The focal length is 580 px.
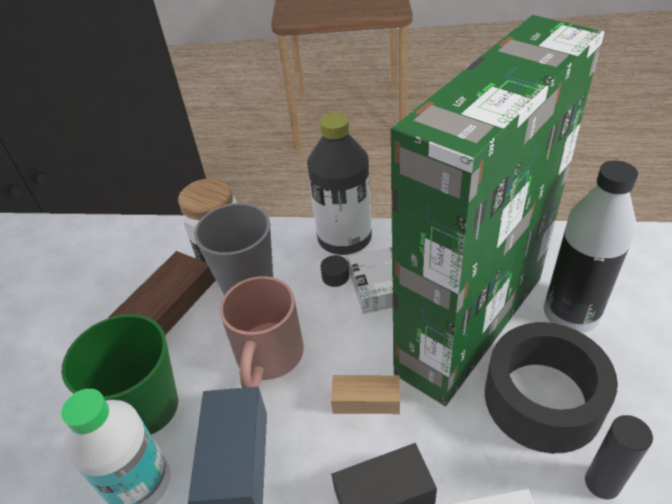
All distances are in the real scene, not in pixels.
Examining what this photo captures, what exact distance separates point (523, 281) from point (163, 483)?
38.6 centimetres

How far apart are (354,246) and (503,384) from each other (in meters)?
0.255

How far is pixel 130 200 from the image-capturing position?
1.585 metres

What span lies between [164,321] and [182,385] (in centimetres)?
7.6

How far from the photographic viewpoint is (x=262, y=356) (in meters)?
0.554

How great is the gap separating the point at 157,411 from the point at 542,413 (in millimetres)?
337

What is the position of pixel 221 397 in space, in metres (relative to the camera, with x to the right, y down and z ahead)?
(-0.101, 0.128, 0.515)

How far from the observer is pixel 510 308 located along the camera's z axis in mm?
588

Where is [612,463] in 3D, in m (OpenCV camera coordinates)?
(0.210, 0.160, 0.436)

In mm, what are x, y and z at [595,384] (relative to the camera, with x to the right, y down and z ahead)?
(229, 117, 507)

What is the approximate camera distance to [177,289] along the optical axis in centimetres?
64.1

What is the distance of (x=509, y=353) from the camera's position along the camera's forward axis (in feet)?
1.723

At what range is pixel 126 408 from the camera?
0.461 meters

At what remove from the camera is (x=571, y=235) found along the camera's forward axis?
0.523 m

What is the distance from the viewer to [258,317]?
24.32 inches

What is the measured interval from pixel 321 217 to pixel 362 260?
0.227ft

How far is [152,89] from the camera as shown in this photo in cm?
147.7

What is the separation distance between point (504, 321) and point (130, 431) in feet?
1.198
